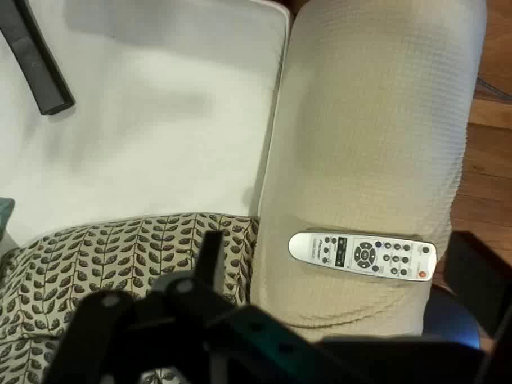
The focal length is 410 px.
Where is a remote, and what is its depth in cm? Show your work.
Position in the image: (373, 255)
Opposite edges: (288, 244), (436, 263)
Apparent size = √((436 - 288)² + (263 - 244)²) = 149 px
Actual size ≈ 16.6 cm
Distance from the camera = focal length · actual size / apparent size = 410 · 16.6 / 149 = 45.7 cm
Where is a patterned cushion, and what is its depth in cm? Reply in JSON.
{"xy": [110, 255], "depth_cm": 61.5}
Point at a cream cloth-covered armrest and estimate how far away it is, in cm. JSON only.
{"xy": [383, 59], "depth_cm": 47.5}
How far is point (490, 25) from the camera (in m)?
1.033
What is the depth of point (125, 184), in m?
0.691
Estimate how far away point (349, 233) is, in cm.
48.4
